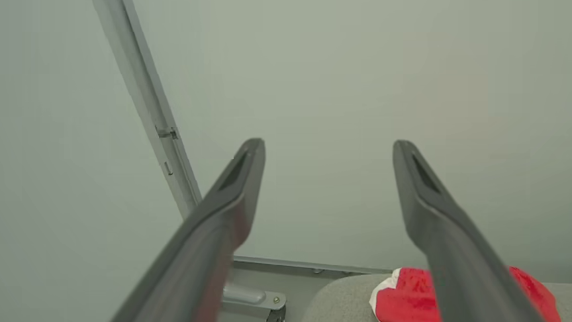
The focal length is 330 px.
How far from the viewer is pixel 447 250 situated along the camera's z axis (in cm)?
6.9

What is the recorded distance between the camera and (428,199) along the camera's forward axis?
7.8cm

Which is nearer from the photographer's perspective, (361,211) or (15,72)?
(15,72)

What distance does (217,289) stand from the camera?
7.4 centimetres

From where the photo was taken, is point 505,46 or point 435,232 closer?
point 435,232

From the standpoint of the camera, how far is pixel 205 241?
2.88 inches

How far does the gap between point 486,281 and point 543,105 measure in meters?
0.626

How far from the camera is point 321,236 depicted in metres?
0.853

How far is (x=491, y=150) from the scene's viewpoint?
1.924ft

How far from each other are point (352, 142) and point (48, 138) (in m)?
0.549

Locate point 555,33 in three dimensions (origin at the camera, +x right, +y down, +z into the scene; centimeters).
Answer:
(43.1, -20.3, 45.6)

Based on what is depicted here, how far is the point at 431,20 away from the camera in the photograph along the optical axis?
51.0 centimetres

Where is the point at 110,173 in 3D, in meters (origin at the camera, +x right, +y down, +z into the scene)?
(-0.339, 0.023, 0.659)

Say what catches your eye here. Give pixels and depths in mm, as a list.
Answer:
- garment (411, 321): 356 mm

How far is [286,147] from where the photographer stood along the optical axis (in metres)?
0.743

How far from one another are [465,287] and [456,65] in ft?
1.883

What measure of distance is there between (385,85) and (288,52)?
0.660ft

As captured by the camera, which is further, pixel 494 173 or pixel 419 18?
pixel 494 173
